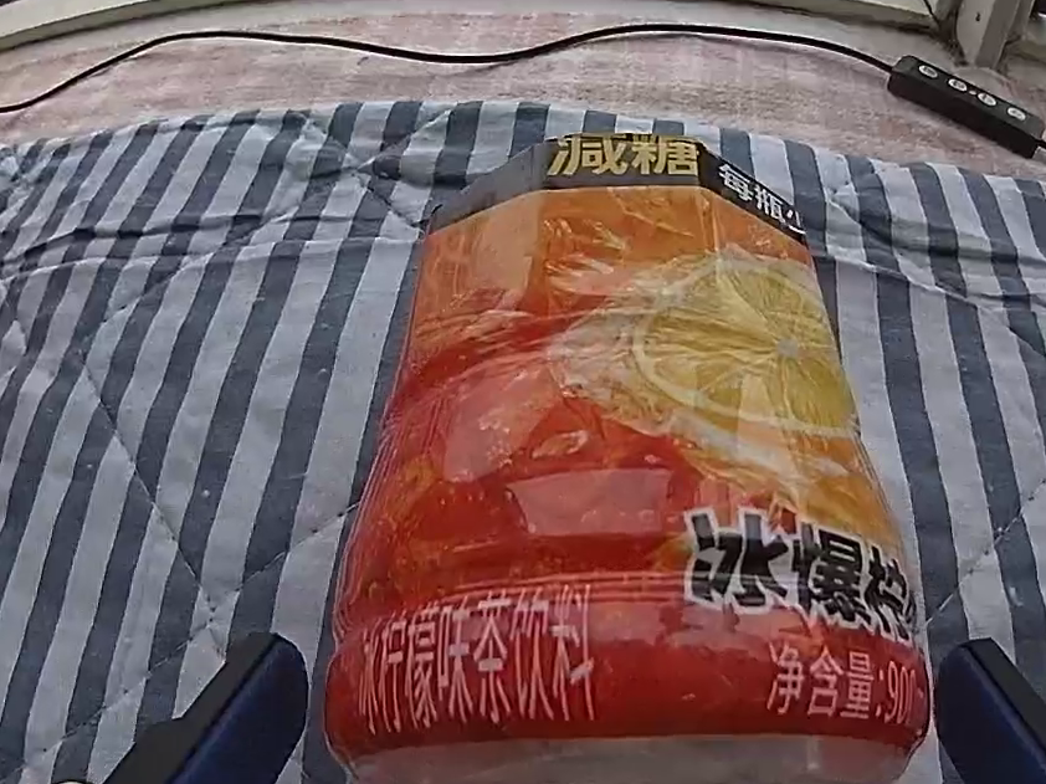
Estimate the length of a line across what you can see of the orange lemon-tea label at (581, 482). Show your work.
Actual size ≈ 6.7 cm
Opposite edges: (369, 482), (878, 482)
Size in pixels = 878 − 369 = 509 px
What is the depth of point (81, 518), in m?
0.161
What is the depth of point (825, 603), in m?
0.080
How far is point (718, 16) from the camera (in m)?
0.314
